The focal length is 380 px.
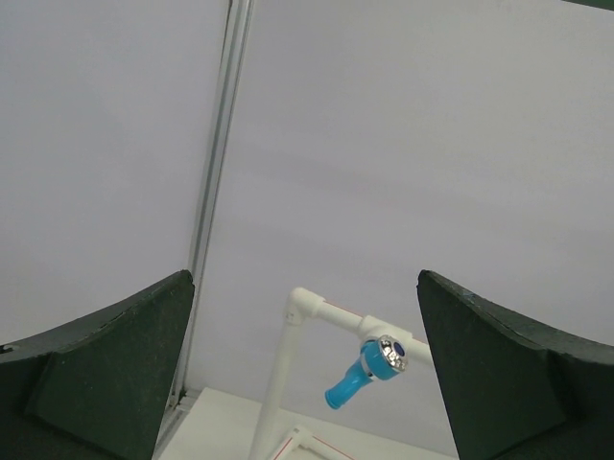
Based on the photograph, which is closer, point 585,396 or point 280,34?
point 585,396

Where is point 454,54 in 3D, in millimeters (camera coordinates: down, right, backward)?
(-340, 269, -677)

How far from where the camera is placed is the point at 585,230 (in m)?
0.708

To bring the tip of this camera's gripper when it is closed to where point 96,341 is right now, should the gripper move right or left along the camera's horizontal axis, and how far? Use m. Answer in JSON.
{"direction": "left", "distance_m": 0.046}

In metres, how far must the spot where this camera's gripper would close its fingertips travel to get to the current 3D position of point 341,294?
0.656

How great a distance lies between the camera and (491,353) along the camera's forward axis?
0.300 feet

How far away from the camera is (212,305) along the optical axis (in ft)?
2.738

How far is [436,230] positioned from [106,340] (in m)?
0.723

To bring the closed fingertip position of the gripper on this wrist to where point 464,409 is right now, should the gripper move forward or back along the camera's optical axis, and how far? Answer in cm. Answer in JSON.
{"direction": "back", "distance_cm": 4.1}

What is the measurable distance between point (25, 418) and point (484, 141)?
2.536 ft

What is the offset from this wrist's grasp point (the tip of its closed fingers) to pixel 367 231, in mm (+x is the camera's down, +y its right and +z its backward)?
(-37, 125, -612)

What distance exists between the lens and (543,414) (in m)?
0.071

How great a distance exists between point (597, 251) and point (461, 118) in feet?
1.194

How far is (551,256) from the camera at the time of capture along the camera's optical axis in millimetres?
726

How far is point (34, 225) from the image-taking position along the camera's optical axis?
800 millimetres

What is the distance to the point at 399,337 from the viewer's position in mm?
460

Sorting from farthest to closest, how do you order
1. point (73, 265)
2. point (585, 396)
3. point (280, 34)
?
point (73, 265) > point (280, 34) > point (585, 396)

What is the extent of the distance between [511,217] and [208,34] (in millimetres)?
663

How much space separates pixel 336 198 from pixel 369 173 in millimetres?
82

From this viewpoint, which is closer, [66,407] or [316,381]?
[66,407]

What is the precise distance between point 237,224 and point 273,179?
12.2 centimetres

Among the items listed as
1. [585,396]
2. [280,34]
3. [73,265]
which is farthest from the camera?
[73,265]

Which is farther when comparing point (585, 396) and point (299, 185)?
point (299, 185)

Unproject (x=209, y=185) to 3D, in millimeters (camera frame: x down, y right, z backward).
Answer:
(-111, -192, -751)

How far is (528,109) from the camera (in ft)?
2.235

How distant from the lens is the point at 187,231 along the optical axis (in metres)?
0.763

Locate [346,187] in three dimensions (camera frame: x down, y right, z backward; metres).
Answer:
(-0.107, 0.080, -0.749)
